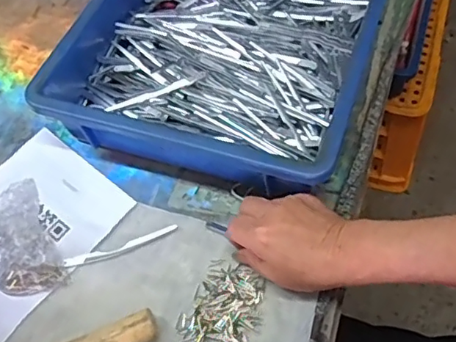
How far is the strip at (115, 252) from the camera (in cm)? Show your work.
Edges: (64, 266), (176, 230)
Physical size ~ 10.6 cm
Size in the image = sqrt((176 - 64)**2 + (266 - 230)**2) = 118 px
Focal length ~ 540 px
Depth = focal length * physical size / size in the image = 540 * 10.6 / 118 = 48.5 cm
